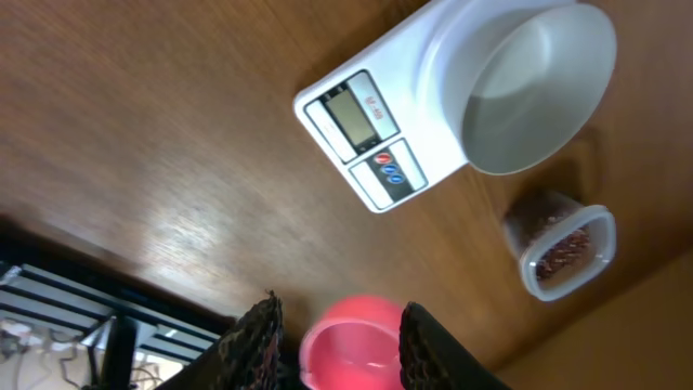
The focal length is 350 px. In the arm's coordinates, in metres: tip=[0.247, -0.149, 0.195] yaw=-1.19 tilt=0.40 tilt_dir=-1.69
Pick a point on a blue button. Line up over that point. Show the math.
Blue button: pixel (391, 168)
Spot straight below the gripper: (244, 77)
Offset right in the image ≈ 0.114 m
Offset up in the image ≈ -0.089 m
Image right, in the arm's axes = (cos(yaw), sin(yaw)) = (cos(-1.19), sin(-1.19)) = (0.372, -0.928)
Image up, in the arm's axes = (-sin(yaw), cos(yaw)) = (0.928, 0.372)
Move = offset right · image right + offset up · image up = 0.114 · (0.372, -0.928) + (-0.089) · (0.928, 0.372) = (-0.040, -0.139) m
New position = tip + move = (0.247, -0.149) + (-0.040, -0.139) = (0.207, -0.288) m
Length of the move = √((-0.040)² + (-0.139)²) = 0.145 m
Lined up to begin with (within 0.02 m)? 0.145 ≥ 0.02, so no
